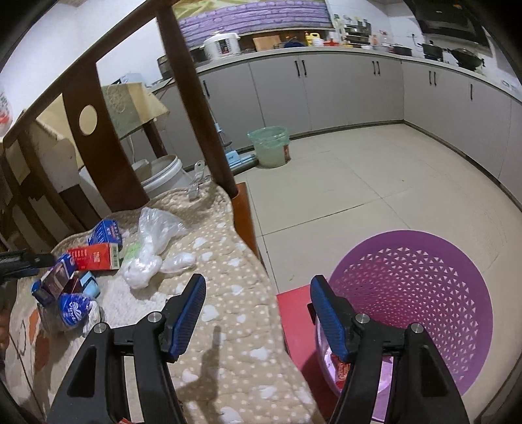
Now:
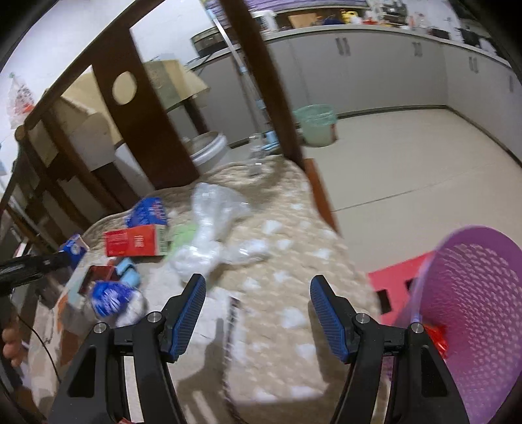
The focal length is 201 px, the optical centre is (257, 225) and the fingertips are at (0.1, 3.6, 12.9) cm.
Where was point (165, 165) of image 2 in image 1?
[120, 190]
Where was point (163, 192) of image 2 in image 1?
[119, 214]
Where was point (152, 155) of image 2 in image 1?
[110, 181]
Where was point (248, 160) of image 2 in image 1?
[189, 186]
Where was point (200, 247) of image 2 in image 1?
[142, 259]
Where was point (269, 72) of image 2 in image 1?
[200, 110]
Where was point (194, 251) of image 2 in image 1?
[137, 262]
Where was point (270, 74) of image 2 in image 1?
[201, 111]
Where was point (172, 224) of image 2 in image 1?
[126, 243]
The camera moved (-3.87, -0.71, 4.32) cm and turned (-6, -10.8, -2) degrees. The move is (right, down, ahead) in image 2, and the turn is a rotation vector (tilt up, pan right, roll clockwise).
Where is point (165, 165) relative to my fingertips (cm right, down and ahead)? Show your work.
Match in image 1: (120, 190)
Lens distortion: too large to triangulate
Estimated depth ≈ 27.4 cm
Right of the camera ≈ -14.0 cm
Down from the camera ≈ -9.1 cm
Offset = (right, down, depth) − fingertips = (-14.0, -9.1, 27.4) − (0.1, 3.6, 12.9) = (-14.1, -12.7, 14.5) cm
Would the fingertips close on that exact spot? no
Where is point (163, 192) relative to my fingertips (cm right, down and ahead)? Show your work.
Match in image 1: (119, 214)
Lens distortion: too large to triangulate
Estimated depth ≈ 30.7 cm
Right of the camera ≈ -15.7 cm
Down from the camera ≈ -5.4 cm
Offset = (right, down, depth) − fingertips = (-15.7, -5.4, 30.7) − (0.1, 3.6, 12.9) = (-15.8, -9.0, 17.8) cm
Would the fingertips close on that exact spot? no
